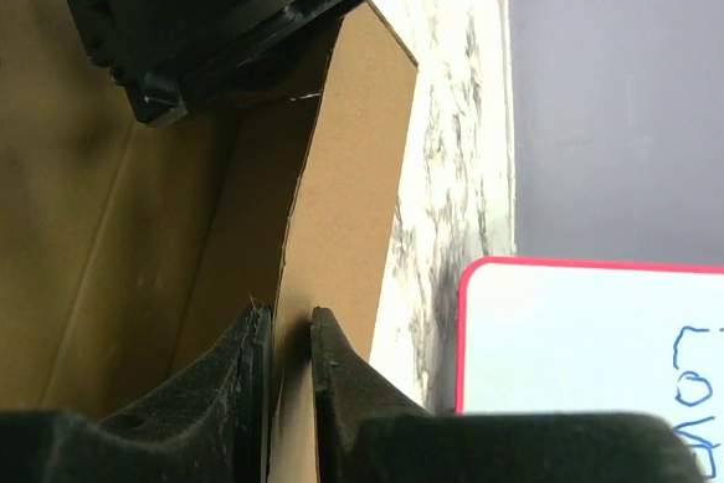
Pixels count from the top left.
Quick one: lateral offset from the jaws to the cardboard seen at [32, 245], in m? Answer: 0.079 left
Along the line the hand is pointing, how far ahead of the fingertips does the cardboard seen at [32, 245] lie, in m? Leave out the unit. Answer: 0.025
